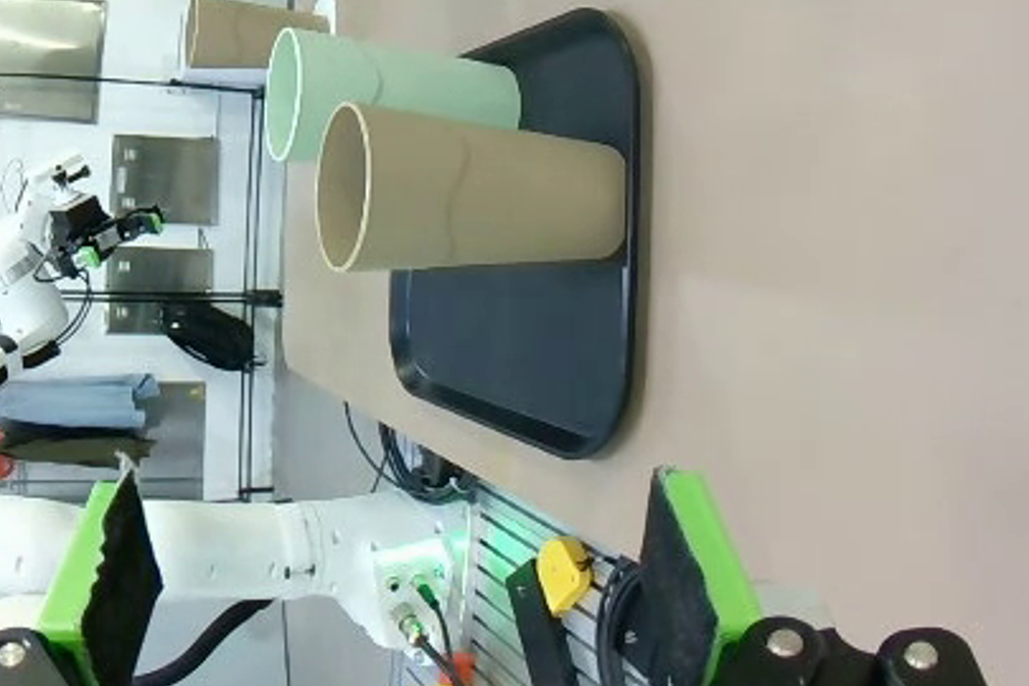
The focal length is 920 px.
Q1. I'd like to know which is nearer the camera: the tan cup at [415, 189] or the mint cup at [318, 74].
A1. The tan cup.

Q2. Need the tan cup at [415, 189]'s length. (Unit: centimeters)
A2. Approx. 16.6 centimeters.

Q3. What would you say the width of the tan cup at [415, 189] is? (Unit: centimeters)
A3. Approx. 6.9 centimeters.

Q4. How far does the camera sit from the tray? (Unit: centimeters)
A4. Approx. 60.2 centimeters.

